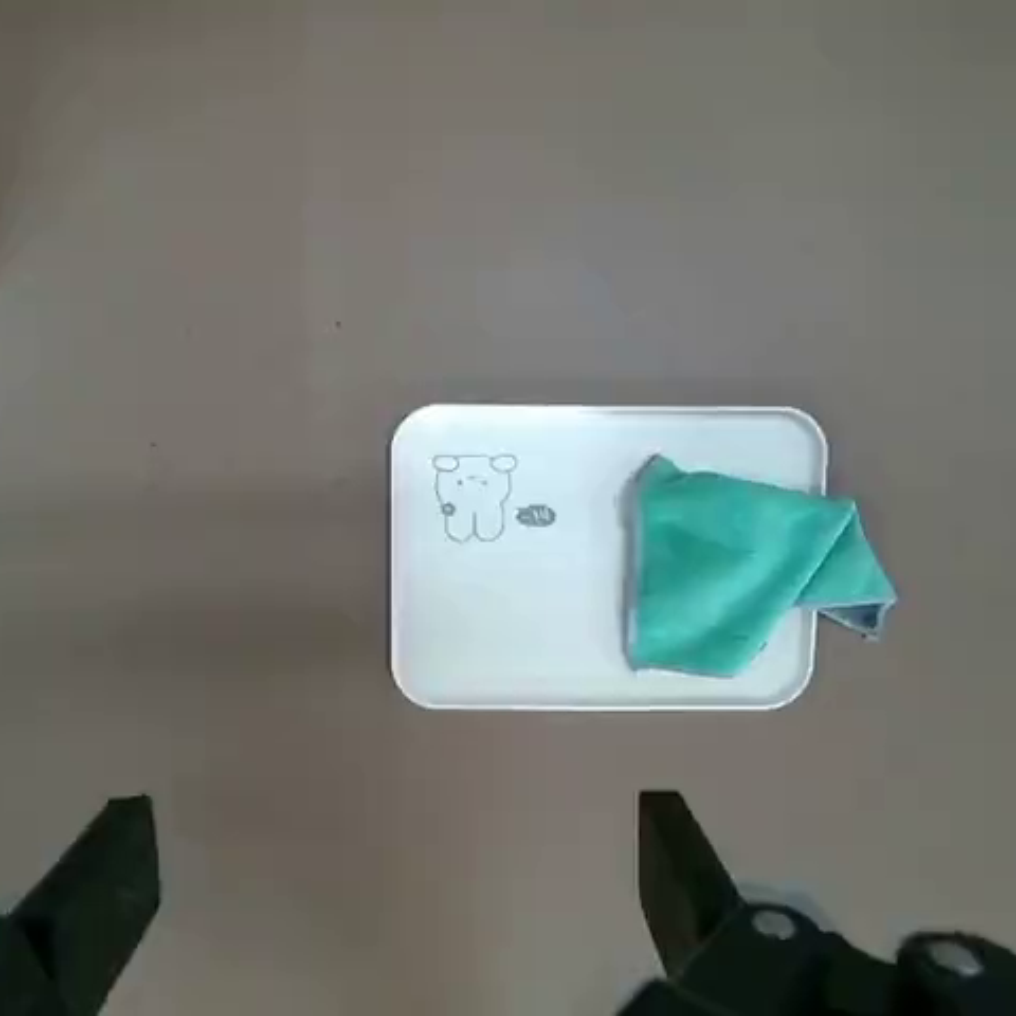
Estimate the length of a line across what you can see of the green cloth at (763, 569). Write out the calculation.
Physical size ≈ 17.6 cm
Endpoints: (630, 565), (886, 573)
Size in the image = √((886 − 630)² + (573 − 565)²) = 256 px
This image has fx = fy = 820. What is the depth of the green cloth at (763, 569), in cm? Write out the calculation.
Distance = focal length × physical size ÷ size in the image = 820 × 17.6 ÷ 256 = 56.4 cm
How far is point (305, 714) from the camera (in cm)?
60.8
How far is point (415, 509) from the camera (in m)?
0.585
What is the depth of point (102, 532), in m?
0.588
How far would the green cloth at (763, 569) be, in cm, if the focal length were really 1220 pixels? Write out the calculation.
Distance = focal length × physical size ÷ size in the image = 1220 × 17.6 ÷ 256 = 83.9 cm
